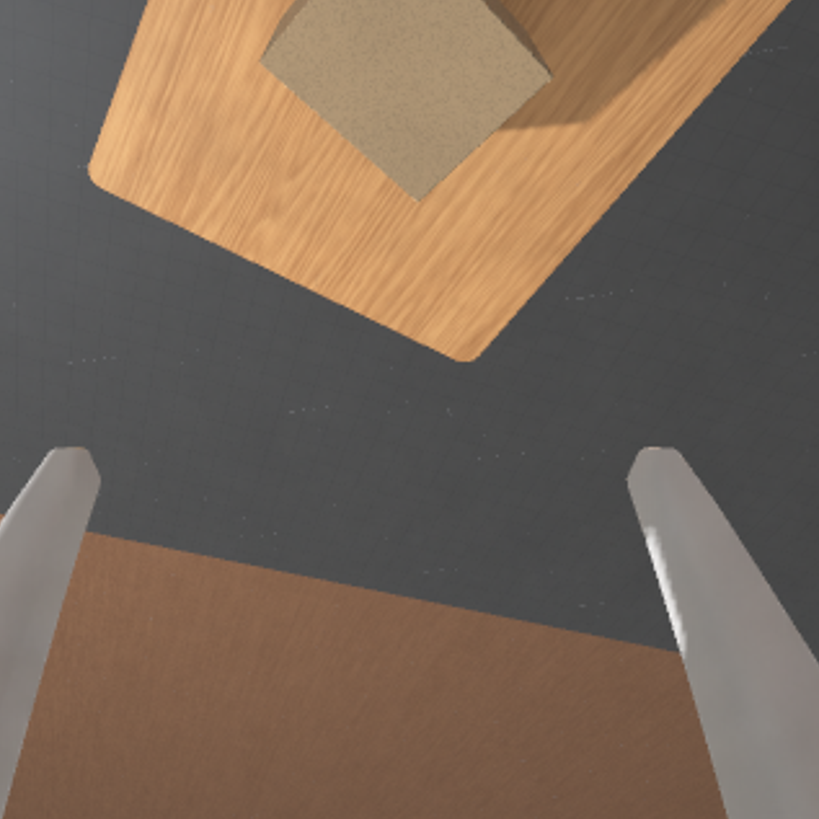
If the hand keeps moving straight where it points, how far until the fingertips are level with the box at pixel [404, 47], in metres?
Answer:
0.263 metres
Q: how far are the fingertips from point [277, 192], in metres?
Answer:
0.383 metres
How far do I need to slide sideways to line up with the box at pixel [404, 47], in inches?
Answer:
right: 0.8 inches
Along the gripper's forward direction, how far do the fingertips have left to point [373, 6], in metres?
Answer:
0.266 metres
